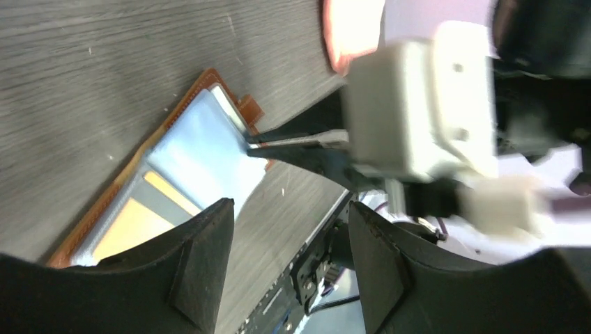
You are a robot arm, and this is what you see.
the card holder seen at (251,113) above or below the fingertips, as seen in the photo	above
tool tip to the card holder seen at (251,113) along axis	11.7 centimeters
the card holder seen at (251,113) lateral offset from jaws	3.5 centimeters left
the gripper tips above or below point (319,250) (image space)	above
